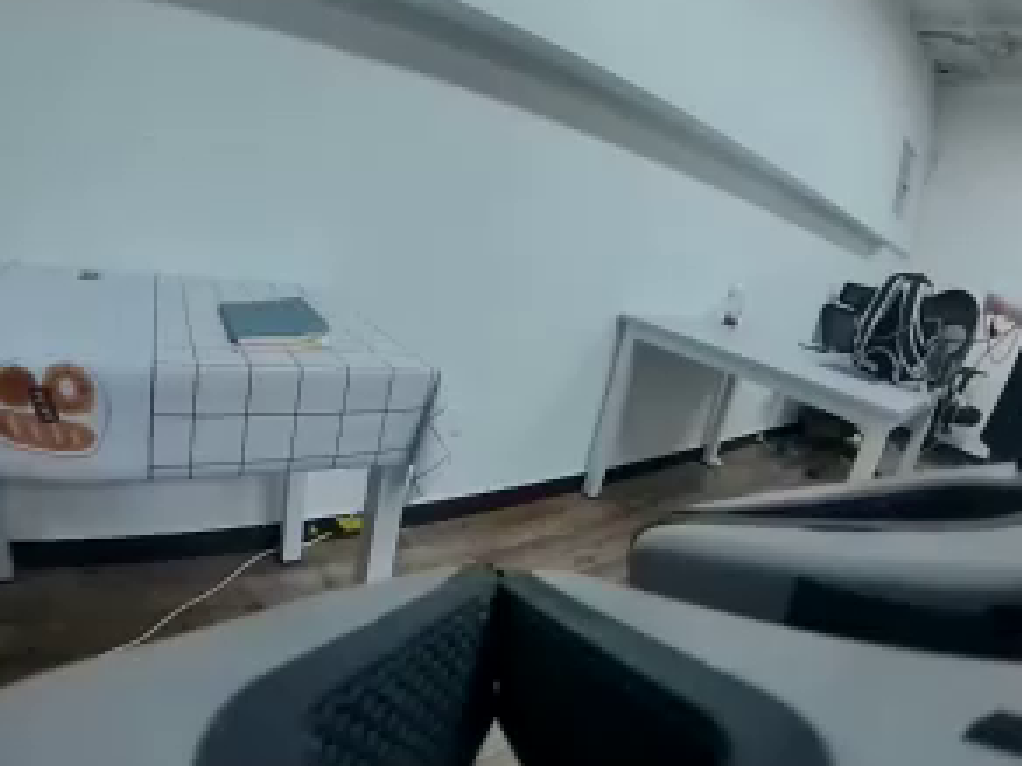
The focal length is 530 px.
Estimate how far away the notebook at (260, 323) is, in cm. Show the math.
Physical size ≈ 15.4 cm
Edges: (226, 325), (323, 320)
Apparent size = √((323 − 226)² + (325 − 320)²) = 97 px
Distance from the camera = focal length × physical size / apparent size = 530 × 15.4 / 97 = 84.1 cm
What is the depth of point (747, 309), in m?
2.500
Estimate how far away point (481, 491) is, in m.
1.751
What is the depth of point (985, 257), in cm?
328.3
